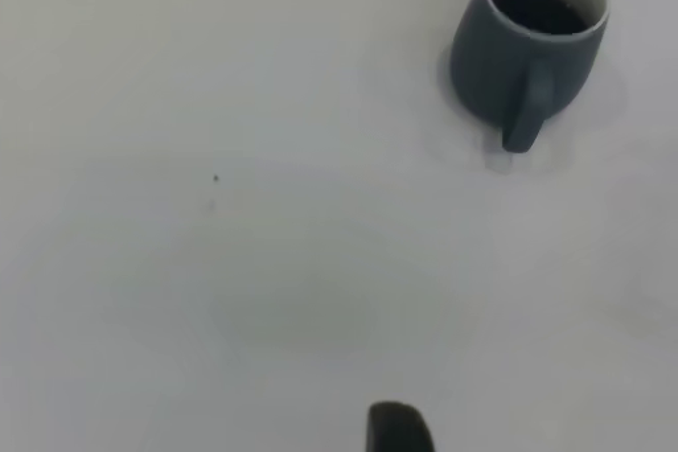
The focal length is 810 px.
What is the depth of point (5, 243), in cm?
52.4
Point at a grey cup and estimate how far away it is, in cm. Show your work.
Pixel: (529, 45)
Endpoints: (464, 16), (587, 77)
Span in pixels = sqrt((587 - 464)**2 + (77 - 16)**2) = 137 px
Physical span ~ 8.9 cm
Depth = focal length * physical span / span in pixels = 810 * 8.9 / 137 = 52.6 cm
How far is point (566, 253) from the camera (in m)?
0.524
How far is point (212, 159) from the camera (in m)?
0.556
